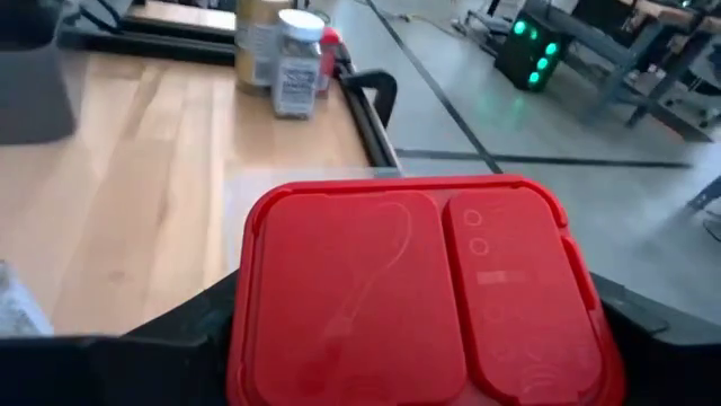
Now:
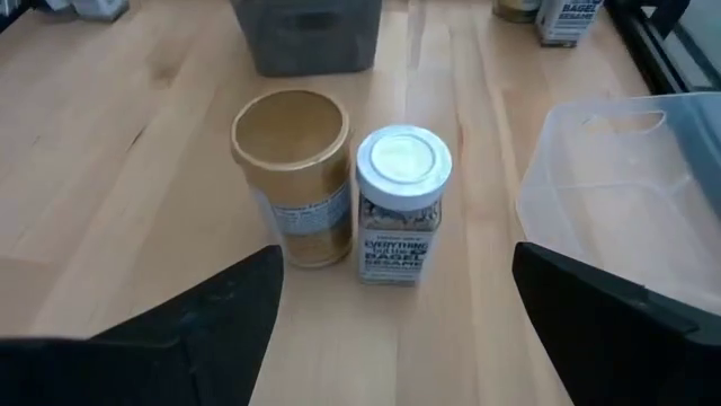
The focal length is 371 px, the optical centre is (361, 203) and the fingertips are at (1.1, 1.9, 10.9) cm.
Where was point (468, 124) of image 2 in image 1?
[176, 199]
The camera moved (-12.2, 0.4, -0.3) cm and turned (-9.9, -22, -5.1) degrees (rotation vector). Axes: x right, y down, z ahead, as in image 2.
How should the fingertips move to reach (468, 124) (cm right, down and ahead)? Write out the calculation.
In image 1: (176, 199)
Lens distortion: small
With the camera's turn undone = (176, 199) rotated by (9.9, 22, 5.1) degrees = (334, 128)
Parallax in x = 334 − 468 = -134 px
Pixels from centre = 334 − 361 = -27 px
Depth = (focal length × move right − pixels from centre × move ahead) ÷ parallax = (371 × (-12.2) − (-27) × (-0.3)) ÷ (-134) = (-4526.2 − 8.1) ÷ (-134) = -4534.3 ÷ (-134) = 33.8 cm
Right of the camera = (x − centre x) × depth ÷ focal length = (468 − 361) × 33.8 ÷ 371 = 9.7 cm
Down from the camera = (y − centre y) × depth ÷ focal length = (124 − 203) × 33.8 ÷ 371 = -7.2 cm
Offset = (right, down, depth) − fingertips = (9.7, -7.2, 33.8) − (1.1, 1.9, 10.9) = (8.6, -9.1, 22.9) cm
Between the fingers? no
